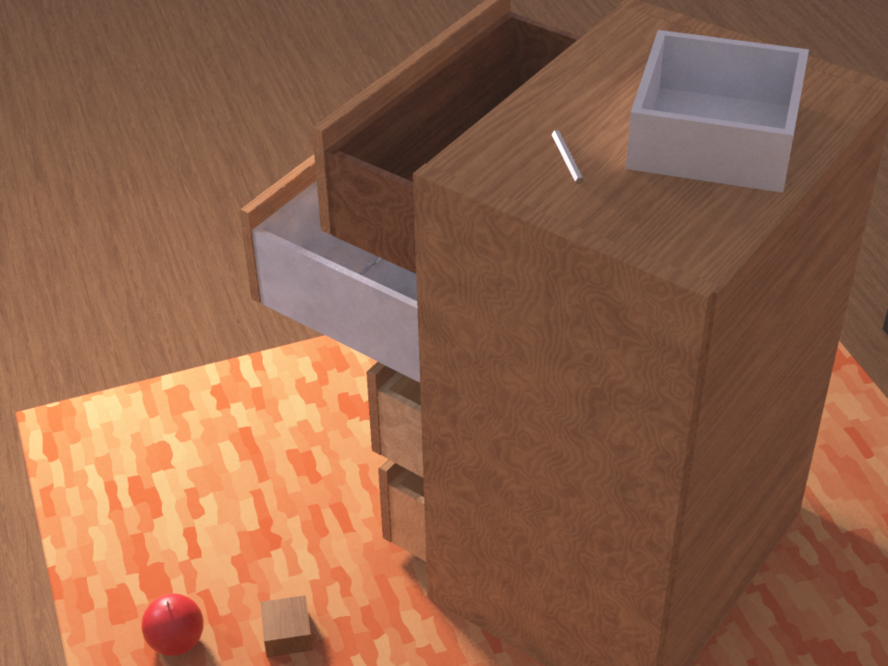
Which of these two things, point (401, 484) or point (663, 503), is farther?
point (401, 484)

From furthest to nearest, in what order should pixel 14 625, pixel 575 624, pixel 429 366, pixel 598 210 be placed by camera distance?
pixel 14 625 → pixel 575 624 → pixel 429 366 → pixel 598 210

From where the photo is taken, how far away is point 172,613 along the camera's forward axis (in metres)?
1.568

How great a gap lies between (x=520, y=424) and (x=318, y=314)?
0.271 metres

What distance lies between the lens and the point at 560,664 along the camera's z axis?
1.565 m

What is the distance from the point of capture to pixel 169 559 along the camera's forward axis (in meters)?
1.700

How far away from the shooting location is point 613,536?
137.9 cm

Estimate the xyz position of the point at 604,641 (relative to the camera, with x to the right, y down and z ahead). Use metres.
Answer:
(0.163, 0.314, 1.489)

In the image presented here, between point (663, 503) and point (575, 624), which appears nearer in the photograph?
point (663, 503)

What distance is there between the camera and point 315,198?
1.562 m

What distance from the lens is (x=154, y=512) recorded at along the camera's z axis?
1.753m

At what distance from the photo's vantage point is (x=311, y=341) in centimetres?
197.3

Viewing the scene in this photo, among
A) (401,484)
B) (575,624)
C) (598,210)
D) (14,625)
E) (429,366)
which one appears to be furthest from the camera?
(14,625)

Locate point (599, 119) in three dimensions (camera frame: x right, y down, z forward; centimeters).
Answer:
(14.0, -19.2, 131.4)

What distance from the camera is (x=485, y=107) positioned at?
5.124 ft

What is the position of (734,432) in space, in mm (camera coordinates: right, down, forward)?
(267, 91, 1344)

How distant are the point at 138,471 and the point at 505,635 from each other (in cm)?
51.4

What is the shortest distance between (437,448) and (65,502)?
54.7 centimetres

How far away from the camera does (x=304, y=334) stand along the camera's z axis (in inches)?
127.05

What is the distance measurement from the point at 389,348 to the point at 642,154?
362 millimetres

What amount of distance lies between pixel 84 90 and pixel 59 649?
1.847 meters

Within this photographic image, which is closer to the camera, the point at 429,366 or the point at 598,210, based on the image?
the point at 598,210

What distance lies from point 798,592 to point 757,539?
0.332 feet
